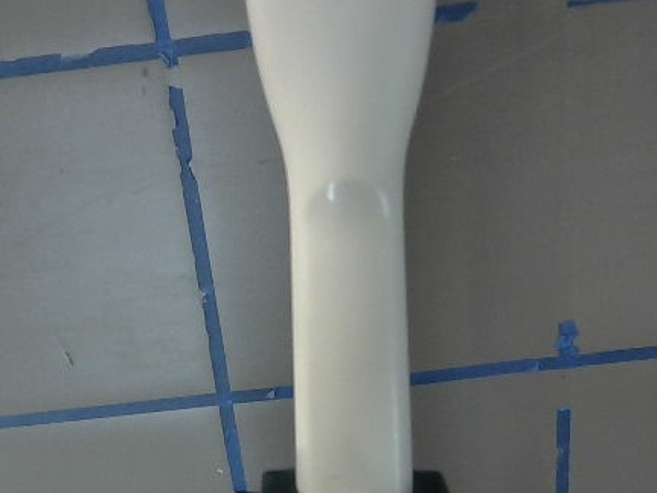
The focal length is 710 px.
Q: is the camera less than 20 centimetres away from the surface at [17, 164]
True or false?
A: false
Q: Where along the depth axis is the surface at [269, 234], counting from the camera? Report lengths in cm. Leave out the unit.
A: 47
Q: How far back from the lens is the surface at [148, 136]? Report lengths in cm. Leave out the unit.
A: 44
Q: Give me the depth of the surface at [136, 170]. Report lengths in cm. Leave out the unit.
A: 45
Q: At what distance from the camera does the surface at [416, 373] appear? Report lengths in cm. Leave out the unit.
A: 51
Q: distance from camera to the surface at [266, 383]? Report lengths in cm. Leave out the unit.
A: 51
Q: What is the distance between the camera and the surface at [107, 101]? Report lengths in cm. Leave out the unit.
A: 44
